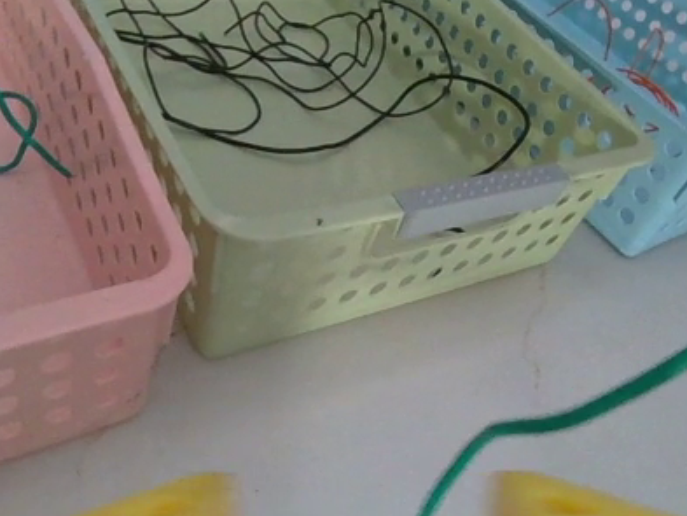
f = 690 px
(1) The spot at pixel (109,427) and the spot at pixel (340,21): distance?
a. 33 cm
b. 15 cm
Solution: a
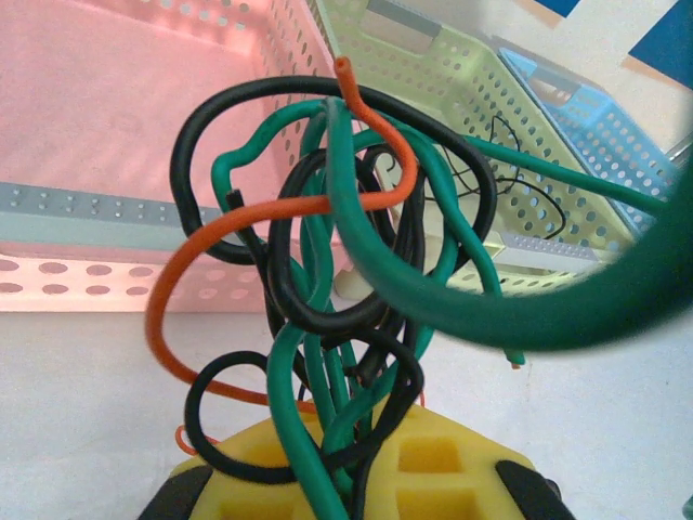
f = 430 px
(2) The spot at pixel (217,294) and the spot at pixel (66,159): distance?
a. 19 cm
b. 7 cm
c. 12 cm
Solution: c
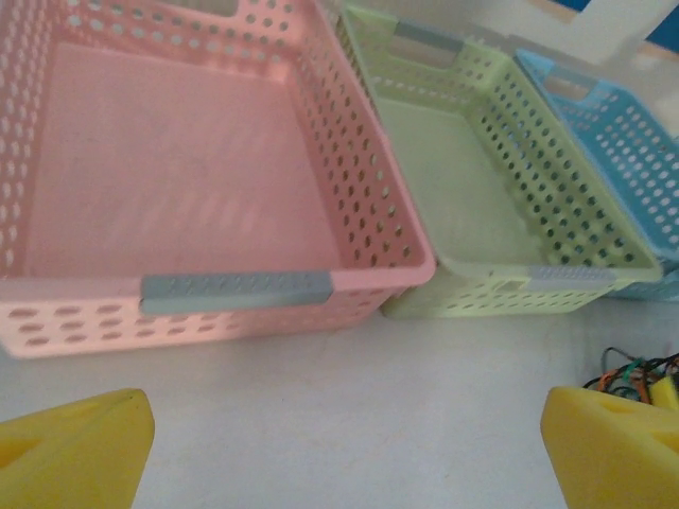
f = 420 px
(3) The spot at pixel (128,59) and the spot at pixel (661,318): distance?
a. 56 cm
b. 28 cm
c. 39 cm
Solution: a
